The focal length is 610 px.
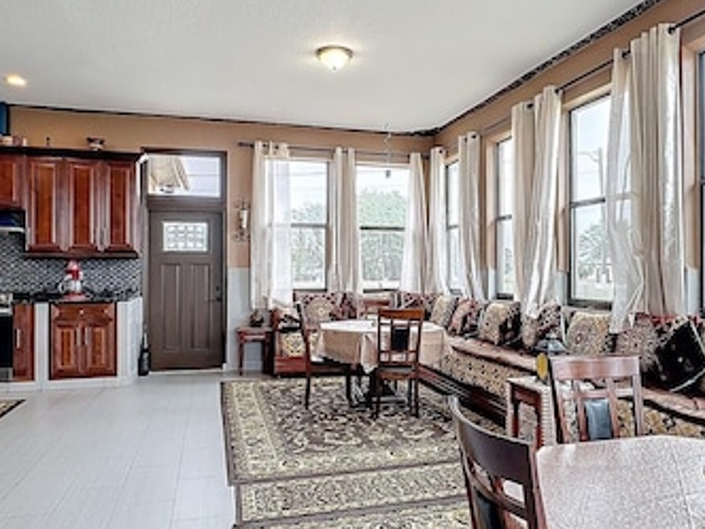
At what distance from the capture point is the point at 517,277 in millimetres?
5753

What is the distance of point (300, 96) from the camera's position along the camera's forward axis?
6.53 meters

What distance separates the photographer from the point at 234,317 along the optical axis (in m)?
7.66

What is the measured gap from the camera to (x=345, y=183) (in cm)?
775

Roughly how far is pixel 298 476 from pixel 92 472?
50.2 inches

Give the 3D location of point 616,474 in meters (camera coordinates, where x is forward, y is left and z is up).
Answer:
(1.52, -0.69, -0.54)

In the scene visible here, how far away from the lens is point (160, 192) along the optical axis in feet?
24.9

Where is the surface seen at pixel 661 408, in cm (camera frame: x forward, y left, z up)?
(310, -164, -76)

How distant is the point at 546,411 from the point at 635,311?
132 cm

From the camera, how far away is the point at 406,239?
788 centimetres

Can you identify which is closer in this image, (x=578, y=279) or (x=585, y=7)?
(x=585, y=7)

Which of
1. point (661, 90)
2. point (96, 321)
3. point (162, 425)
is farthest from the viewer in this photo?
point (96, 321)

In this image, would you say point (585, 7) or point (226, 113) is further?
point (226, 113)

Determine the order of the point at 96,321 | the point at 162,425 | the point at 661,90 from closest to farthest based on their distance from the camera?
the point at 661,90 → the point at 162,425 → the point at 96,321

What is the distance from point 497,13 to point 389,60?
4.06ft

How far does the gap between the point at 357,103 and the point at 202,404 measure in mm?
3497

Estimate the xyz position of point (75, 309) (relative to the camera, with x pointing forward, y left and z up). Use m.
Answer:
(6.68, 2.86, -0.47)

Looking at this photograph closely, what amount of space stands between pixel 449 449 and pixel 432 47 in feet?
10.4

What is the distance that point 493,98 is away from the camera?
6455mm

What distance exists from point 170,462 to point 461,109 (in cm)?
489

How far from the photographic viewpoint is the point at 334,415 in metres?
5.14

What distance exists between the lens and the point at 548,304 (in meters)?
5.16

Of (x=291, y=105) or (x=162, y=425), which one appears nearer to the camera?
(x=162, y=425)
